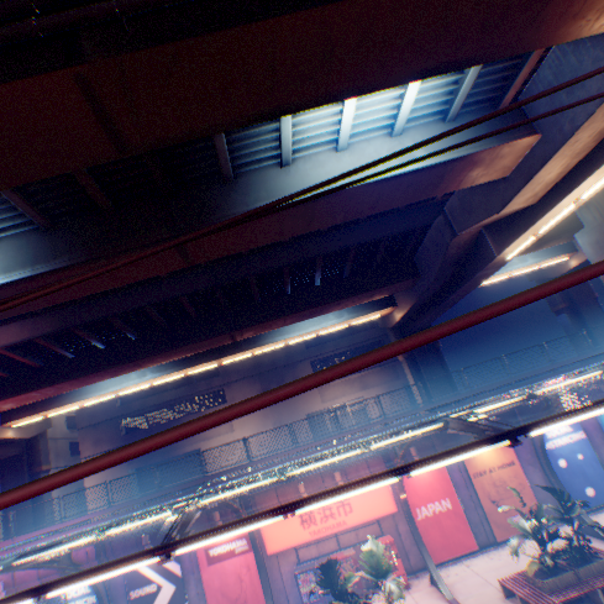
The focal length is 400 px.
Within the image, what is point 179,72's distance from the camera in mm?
6586

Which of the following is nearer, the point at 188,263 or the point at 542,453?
the point at 188,263

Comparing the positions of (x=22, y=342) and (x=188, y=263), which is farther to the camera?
(x=22, y=342)

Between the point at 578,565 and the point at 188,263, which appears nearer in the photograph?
the point at 188,263

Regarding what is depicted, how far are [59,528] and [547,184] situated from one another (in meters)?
26.0

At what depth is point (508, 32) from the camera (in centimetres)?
827

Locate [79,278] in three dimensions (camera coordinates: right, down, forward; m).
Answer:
(-1.30, -0.14, 2.23)

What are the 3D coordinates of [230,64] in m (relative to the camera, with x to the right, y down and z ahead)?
(-1.25, -4.07, 6.78)

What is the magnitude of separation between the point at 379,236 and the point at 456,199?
12.6 feet

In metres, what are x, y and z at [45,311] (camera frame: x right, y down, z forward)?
(-10.64, 0.41, 15.74)

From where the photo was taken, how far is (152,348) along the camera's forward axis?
2118cm

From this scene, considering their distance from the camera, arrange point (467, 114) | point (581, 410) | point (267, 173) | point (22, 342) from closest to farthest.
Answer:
point (581, 410), point (267, 173), point (467, 114), point (22, 342)

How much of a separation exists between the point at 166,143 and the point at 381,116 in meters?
6.57

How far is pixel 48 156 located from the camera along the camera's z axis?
7200 mm

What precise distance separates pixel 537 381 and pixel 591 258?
13750mm

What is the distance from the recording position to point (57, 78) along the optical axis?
597 centimetres

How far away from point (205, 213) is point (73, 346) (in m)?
13.9

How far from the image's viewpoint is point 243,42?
21.3 feet

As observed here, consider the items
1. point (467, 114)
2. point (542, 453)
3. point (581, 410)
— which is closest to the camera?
point (581, 410)

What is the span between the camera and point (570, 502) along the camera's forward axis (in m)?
14.4

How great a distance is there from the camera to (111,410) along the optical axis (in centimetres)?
4040

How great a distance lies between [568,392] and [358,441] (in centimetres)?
903

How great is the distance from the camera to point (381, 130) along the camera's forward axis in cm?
1232
